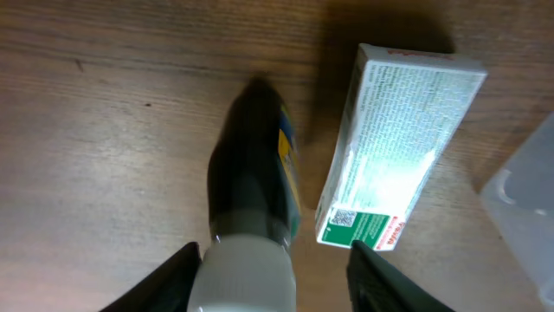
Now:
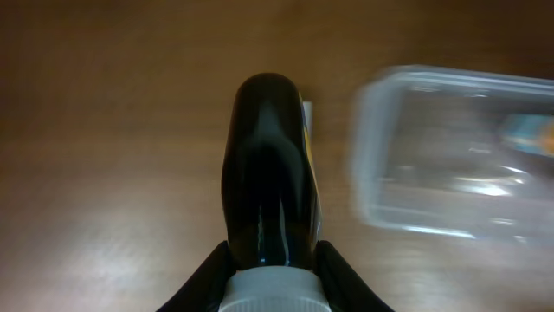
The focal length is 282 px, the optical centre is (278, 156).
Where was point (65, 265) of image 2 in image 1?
[13, 236]
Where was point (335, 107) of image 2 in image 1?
[531, 74]
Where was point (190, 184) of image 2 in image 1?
[198, 167]
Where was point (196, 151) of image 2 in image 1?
[213, 116]
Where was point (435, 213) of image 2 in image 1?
out of view
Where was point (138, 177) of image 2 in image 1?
[105, 143]
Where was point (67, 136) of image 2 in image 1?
out of view
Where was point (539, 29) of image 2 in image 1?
out of view
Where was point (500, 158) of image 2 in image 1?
out of view
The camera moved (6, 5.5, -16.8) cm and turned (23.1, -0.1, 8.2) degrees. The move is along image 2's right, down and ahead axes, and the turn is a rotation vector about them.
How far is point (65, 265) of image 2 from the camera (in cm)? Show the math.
In image 1: (13, 236)
Lens distortion: small
Corrected for the turn = (13, 236) rotated by (-23.1, 0.1, -8.2) degrees = (-32, 437)
Shift in y = 437 - 265 = 172 px
Pixels from centre = 437 - 156 = 281 px
Depth = (focal length · move down - pixels from centre · move ahead) / shift = (282 · 5.5 - 281 · (-16.8)) / 172 = (1551 - (-4720.8)) / 172 = 6271.8 / 172 = 36.5 cm
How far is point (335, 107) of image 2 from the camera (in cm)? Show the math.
In image 1: (531, 74)
Lens distortion: small
Corrected for the turn = (531, 74) rotated by (-23.1, 0.1, -8.2) degrees = (512, 156)
Shift in x = 512 - 335 = 177 px
Pixels from centre = 512 - 278 = 234 px
Depth = (focal length · move right - pixels from centre · move ahead) / shift = (282 · 6 - 234 · (-16.8)) / 177 = (1692 - (-3931.2)) / 177 = 5623.2 / 177 = 31.8 cm
